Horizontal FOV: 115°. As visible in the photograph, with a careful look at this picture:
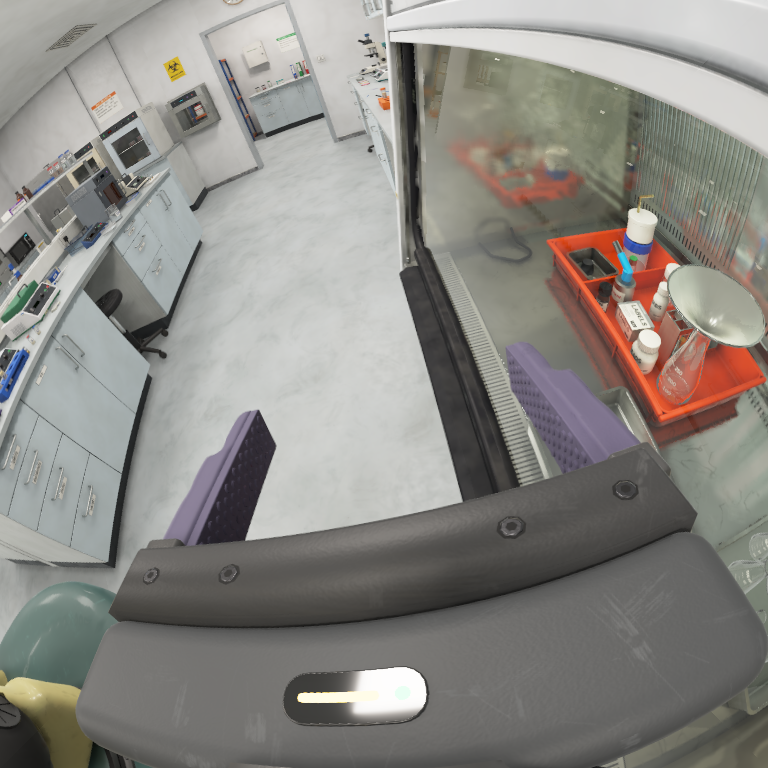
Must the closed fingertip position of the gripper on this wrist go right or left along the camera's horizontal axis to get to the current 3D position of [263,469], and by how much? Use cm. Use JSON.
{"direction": "left", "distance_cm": 4.7}

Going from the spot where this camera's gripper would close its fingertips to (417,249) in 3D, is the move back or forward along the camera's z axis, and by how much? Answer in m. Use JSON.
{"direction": "forward", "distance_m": 0.746}

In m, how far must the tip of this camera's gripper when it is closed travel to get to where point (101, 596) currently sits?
0.341

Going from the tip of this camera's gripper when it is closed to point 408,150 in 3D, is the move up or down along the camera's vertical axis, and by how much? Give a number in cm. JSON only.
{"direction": "up", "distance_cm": 54.0}

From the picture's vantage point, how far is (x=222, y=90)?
11.494 ft

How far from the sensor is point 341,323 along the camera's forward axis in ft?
6.942

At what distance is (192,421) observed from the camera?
6.425 ft

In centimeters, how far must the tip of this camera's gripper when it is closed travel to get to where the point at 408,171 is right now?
86.2

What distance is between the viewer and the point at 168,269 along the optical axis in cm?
261.0

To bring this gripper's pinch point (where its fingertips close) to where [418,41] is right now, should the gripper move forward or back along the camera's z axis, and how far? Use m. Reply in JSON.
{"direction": "forward", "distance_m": 0.254}

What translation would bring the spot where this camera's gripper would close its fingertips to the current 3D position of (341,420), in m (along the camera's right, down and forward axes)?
(-0.193, 0.159, 1.574)

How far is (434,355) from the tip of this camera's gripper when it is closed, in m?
0.656

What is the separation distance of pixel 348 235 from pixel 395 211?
0.426 m

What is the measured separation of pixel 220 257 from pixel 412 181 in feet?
9.136

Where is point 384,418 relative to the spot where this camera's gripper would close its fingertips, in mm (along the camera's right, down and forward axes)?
(2, 145, 1526)

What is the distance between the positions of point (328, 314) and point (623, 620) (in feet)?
7.309

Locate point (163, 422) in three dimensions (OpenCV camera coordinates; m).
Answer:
(-1.311, 0.229, 2.016)

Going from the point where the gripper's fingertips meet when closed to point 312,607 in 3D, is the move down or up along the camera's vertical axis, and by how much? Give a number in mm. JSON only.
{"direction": "down", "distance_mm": 28}

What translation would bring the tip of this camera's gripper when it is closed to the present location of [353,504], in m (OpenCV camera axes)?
(-0.121, 0.473, 1.319)

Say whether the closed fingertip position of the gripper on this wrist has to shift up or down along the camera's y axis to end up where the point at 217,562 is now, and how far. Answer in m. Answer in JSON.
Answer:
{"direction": "down", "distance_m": 0.028}
